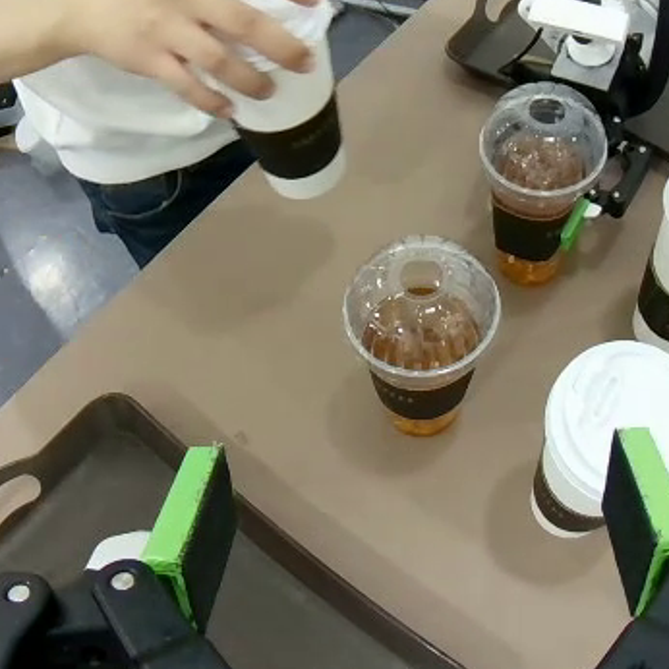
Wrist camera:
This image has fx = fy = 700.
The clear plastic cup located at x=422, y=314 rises 15.8 cm from the table.
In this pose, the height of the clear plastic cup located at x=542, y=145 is 16.5 cm.
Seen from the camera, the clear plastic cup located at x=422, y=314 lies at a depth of 39.9 cm.
